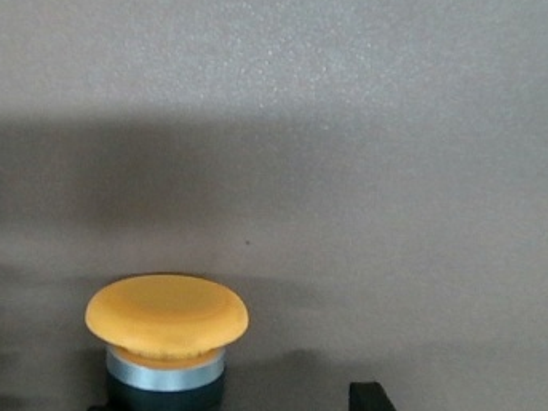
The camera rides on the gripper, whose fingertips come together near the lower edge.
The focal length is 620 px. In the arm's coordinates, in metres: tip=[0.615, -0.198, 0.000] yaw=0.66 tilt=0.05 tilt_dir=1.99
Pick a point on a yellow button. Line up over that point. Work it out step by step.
Yellow button: pixel (170, 319)
Where the gripper would land: (167, 395)
Error right in the picture ~ 0.002 m
Error up in the picture ~ 0.025 m
Picture right, in the arm's axes = (cos(yaw), sin(yaw)) = (cos(0.66), sin(0.66)) = (0.790, 0.613)
Picture up, in the arm's axes = (-sin(yaw), cos(yaw)) = (-0.613, 0.790)
Move = error right * picture right + error up * picture up = 0.002 * (0.790, 0.613) + 0.025 * (-0.613, 0.790) = (-0.014, 0.021) m
Goal = tip + move = (0.615, -0.198) + (-0.014, 0.021) = (0.601, -0.177) m
Length of the move = sqrt((-0.014)**2 + 0.021**2) = 0.025 m
Lined up already (within 0.02 m)? 0.025 >= 0.02, so no
